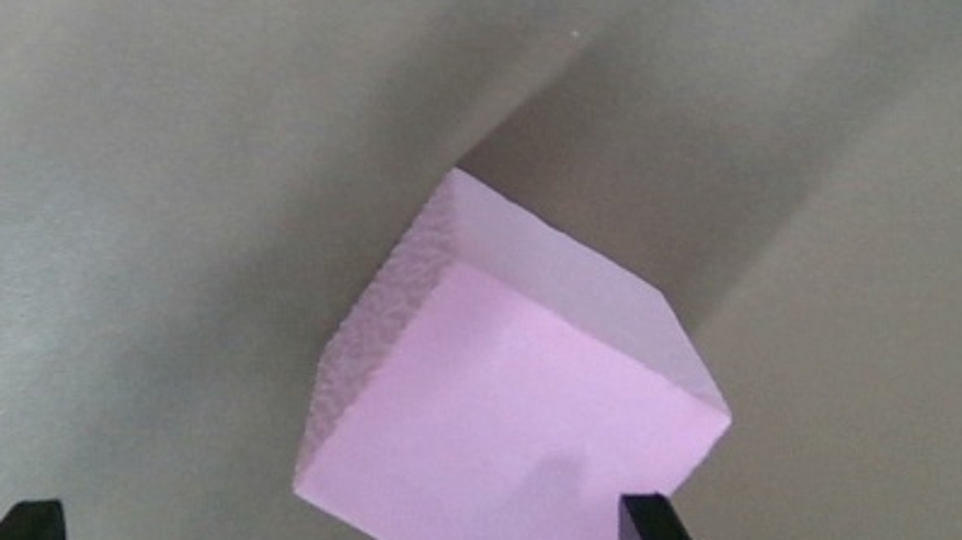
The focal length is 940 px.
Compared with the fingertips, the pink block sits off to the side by 2.9 centimeters to the right.
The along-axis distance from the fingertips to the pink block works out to 1.2 centimeters.
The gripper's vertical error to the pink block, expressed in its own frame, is 1.8 centimeters up.
